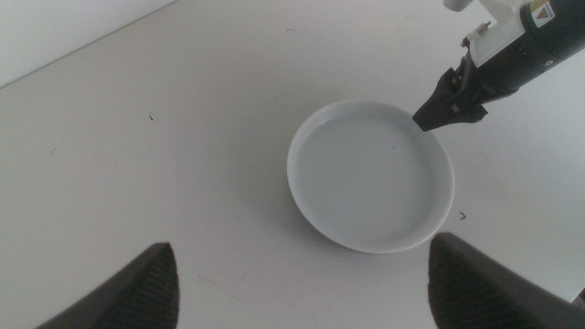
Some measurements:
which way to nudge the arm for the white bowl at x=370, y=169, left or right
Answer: right
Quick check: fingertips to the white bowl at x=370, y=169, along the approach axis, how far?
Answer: around 14.0 inches
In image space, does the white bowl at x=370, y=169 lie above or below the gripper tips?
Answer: above
